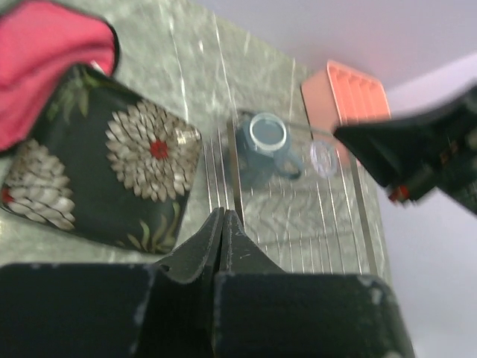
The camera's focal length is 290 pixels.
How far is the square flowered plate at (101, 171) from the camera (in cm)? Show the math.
Actual size ~ 19.1 cm
Edges: (31, 132), (188, 194)
Size in pixels = sqrt((188 - 31)**2 + (194 - 132)**2) = 169 px
Depth = focal length * actual size / size in pixels = 290 * 19.1 / 169 = 32.8 cm
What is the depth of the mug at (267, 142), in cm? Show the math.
Actual size ~ 8.4 cm
Edges: (263, 113), (272, 176)
Size in pixels = sqrt((272 - 263)**2 + (176 - 113)**2) = 64 px
Depth = focal length * actual size / size in pixels = 290 * 8.4 / 64 = 38.1 cm
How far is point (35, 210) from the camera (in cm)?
28.5
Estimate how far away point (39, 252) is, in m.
0.30
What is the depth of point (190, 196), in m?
0.43
